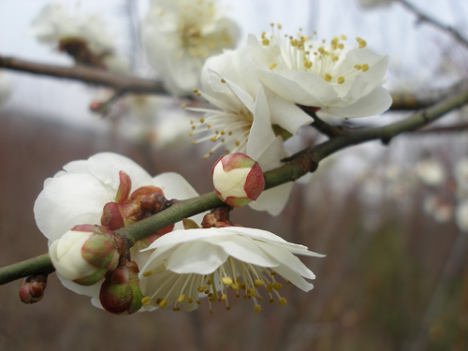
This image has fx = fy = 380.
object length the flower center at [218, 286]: 21 millimetres.
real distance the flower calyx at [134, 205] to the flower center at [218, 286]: 17 millimetres.
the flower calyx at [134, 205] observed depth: 51 millimetres.
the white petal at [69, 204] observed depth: 48 millimetres.
